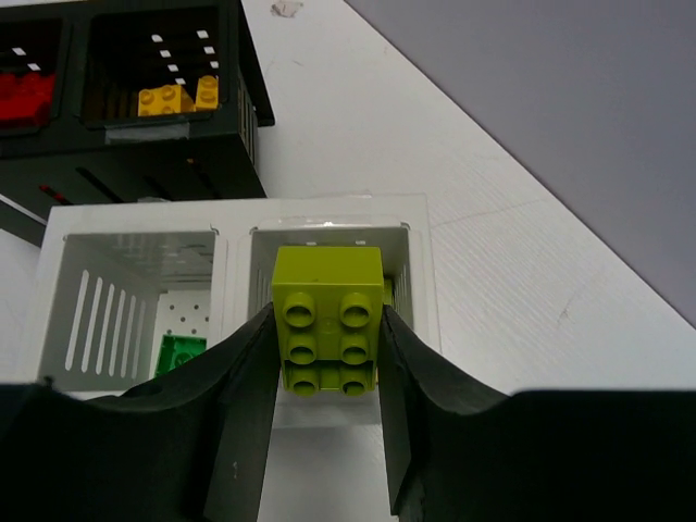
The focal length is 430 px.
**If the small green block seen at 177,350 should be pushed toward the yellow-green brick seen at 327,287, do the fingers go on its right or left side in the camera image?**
left

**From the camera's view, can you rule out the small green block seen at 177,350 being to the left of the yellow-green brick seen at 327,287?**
no

